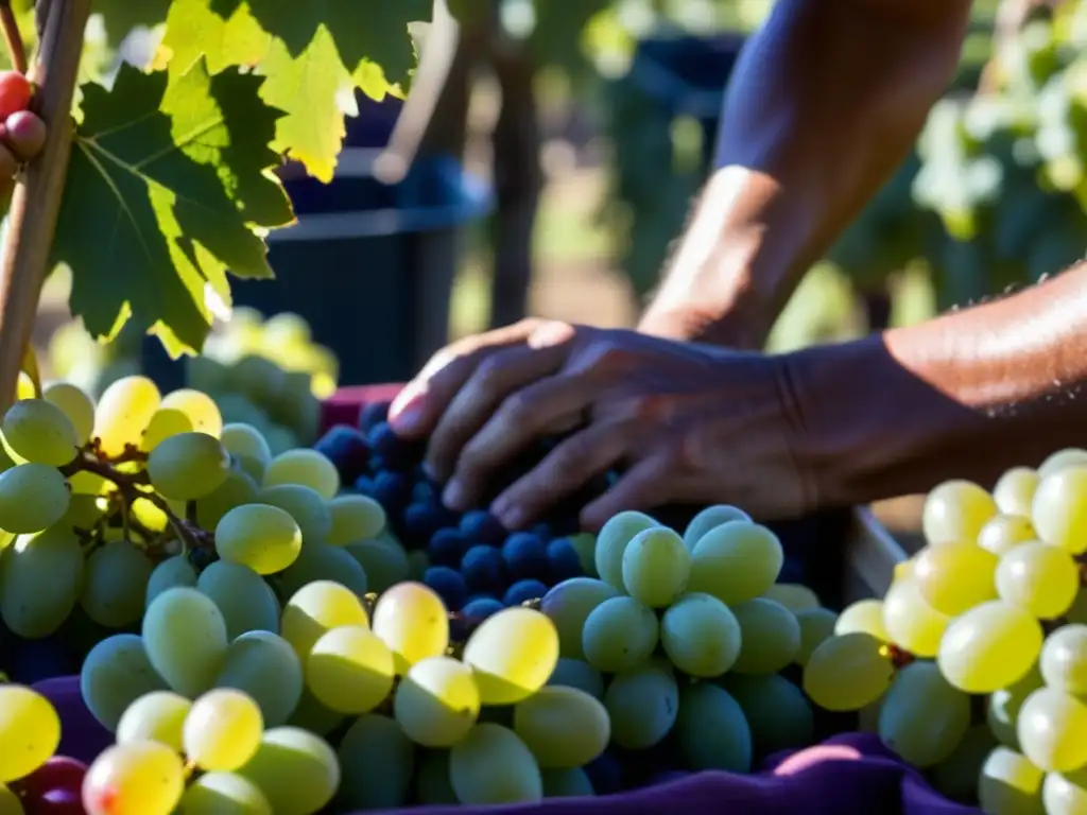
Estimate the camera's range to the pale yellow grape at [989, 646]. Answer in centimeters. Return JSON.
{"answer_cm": 50.7}
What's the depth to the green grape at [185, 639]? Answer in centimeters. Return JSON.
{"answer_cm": 47.7}
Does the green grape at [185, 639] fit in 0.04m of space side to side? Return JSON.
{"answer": true}
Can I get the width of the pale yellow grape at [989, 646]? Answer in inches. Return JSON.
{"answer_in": 0.8}
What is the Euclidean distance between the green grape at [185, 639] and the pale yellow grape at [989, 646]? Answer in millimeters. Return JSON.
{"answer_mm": 180}
